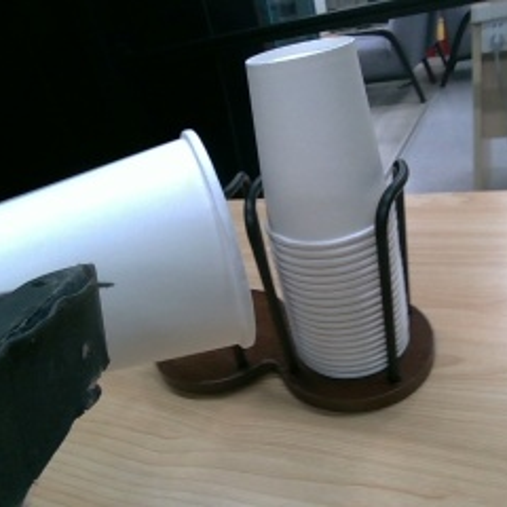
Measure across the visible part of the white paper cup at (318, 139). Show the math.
Physical size ~ 5.6 cm
Endpoints: (259, 148), (372, 131)
Size in the image = sqrt((372 - 259)**2 + (148 - 131)**2) = 114 px
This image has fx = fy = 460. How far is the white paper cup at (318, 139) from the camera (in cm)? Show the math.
Distance = focal length * physical size / size in the image = 460 * 5.6 / 114 = 22.6 cm
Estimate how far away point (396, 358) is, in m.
0.265
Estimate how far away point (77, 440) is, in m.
0.302
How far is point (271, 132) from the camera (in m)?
0.222
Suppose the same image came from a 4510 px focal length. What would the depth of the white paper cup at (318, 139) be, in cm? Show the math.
Distance = focal length * physical size / size in the image = 4510 * 5.6 / 114 = 221.5 cm
